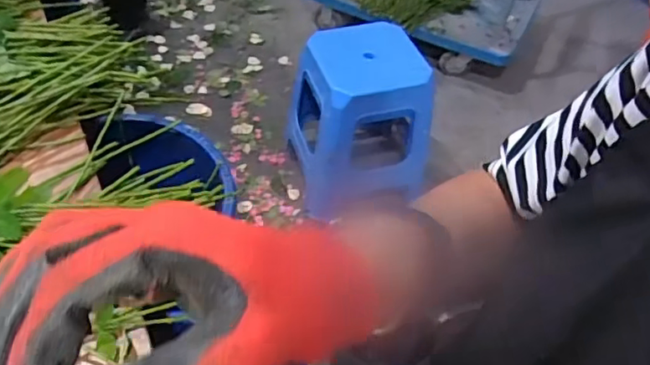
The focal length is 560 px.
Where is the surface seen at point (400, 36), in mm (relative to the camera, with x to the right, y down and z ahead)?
(225, -445, 1695)

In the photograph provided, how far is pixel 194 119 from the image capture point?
193.1 centimetres

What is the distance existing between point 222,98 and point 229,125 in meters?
0.153

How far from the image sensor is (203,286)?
0.194 m

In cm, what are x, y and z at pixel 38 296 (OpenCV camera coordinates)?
(-9.4, 3.7, 17.7)

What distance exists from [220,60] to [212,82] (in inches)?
6.43

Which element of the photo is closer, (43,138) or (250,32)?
(43,138)

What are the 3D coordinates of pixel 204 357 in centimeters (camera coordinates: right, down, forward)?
(-3.8, 5.4, 17.4)

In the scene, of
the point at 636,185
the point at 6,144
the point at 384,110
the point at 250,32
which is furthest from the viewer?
the point at 250,32

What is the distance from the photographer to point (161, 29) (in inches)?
91.73

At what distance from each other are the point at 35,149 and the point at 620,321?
0.836 meters

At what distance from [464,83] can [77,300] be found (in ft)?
8.389

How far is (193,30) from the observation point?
238.3 cm

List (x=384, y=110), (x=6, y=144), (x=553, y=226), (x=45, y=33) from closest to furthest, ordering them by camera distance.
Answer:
(x=553, y=226), (x=6, y=144), (x=45, y=33), (x=384, y=110)

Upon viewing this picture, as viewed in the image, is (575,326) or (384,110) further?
(384,110)

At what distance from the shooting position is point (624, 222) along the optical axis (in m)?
0.266

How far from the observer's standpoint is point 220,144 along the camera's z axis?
1896 millimetres

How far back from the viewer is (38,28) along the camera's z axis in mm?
987

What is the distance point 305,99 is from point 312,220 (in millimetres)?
394

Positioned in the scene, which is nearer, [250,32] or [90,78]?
[90,78]

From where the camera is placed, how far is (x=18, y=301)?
0.186 metres

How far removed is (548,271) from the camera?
0.294m

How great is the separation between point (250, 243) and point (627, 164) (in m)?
0.179
